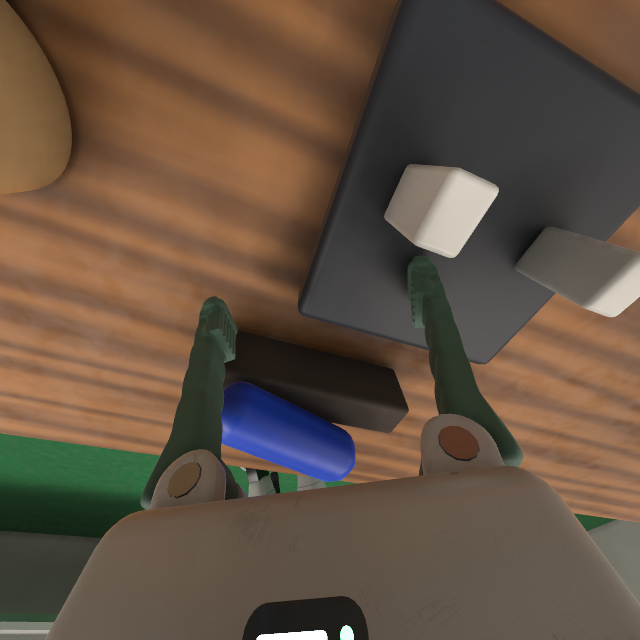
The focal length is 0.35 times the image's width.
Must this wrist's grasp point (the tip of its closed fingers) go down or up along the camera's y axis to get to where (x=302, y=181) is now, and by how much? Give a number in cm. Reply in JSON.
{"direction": "up", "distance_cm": 7.7}

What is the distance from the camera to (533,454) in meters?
0.375

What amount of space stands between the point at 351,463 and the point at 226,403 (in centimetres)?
11.2

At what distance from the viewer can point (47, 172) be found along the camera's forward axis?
0.148 m

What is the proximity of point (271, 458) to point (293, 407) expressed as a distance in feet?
0.124

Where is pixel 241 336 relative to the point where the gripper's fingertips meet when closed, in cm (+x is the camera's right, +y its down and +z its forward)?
(-6.9, 3.2, 4.8)

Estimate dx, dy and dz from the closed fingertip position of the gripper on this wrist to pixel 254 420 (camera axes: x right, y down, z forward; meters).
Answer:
(-0.042, 0.084, -0.010)

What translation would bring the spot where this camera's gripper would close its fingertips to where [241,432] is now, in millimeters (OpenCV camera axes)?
(-49, 91, -13)

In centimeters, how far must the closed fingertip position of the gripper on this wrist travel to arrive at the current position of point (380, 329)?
5.8

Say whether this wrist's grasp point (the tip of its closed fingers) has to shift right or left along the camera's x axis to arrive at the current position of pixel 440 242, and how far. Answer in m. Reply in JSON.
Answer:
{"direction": "right", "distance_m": 0.052}

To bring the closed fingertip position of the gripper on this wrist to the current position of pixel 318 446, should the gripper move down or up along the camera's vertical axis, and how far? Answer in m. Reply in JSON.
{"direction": "down", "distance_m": 0.112}

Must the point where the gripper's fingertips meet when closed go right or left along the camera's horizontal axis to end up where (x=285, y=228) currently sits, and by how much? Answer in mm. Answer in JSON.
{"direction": "left", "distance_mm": 23}

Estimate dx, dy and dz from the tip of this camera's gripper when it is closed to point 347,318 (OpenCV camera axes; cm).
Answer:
(2.3, 1.5, 1.2)

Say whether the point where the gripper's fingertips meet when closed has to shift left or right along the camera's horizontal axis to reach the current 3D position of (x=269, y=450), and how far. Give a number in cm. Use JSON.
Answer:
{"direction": "left", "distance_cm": 3.3}

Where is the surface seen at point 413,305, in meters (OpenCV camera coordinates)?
(0.053, -0.008, 0.141)

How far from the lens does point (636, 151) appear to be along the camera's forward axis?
133 millimetres

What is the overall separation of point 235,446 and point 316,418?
64 millimetres

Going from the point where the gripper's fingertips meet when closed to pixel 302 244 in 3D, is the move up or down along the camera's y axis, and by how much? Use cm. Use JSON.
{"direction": "up", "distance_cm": 4.2}

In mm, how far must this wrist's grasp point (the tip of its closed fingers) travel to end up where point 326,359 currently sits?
83

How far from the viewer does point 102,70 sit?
135mm
